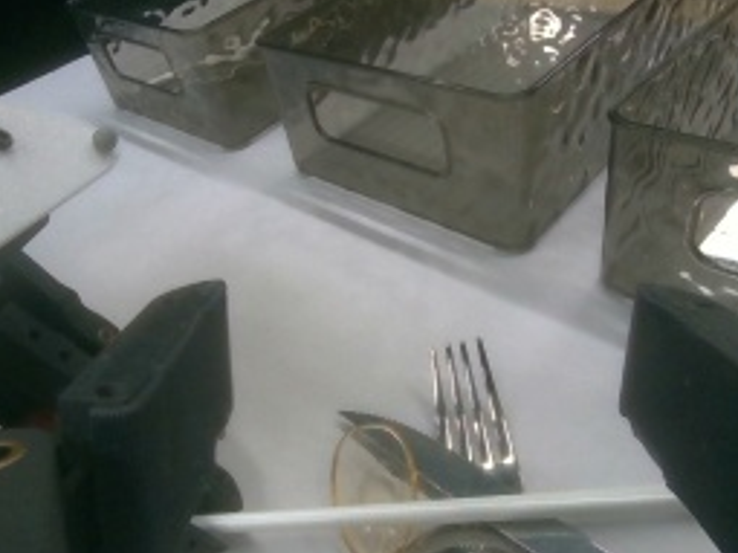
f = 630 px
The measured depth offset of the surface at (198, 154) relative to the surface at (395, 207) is eight centimetres.
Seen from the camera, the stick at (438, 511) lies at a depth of eighteen centimetres.
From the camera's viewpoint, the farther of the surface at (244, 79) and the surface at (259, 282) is the surface at (244, 79).
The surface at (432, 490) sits twenty centimetres from the camera.
